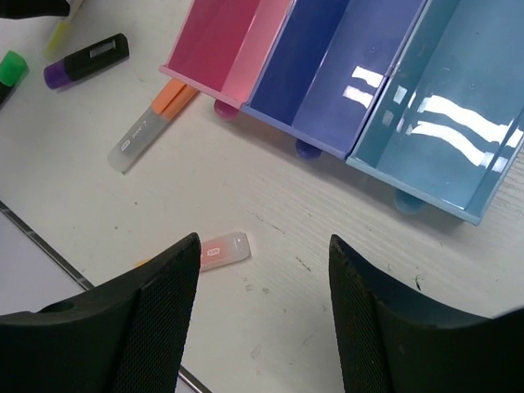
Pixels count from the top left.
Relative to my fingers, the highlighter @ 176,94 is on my left.
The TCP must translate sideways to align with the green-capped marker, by 30.2 centimetres left.
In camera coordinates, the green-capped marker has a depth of 41.5 centimetres.
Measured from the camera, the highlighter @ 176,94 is 32.0 centimetres away.
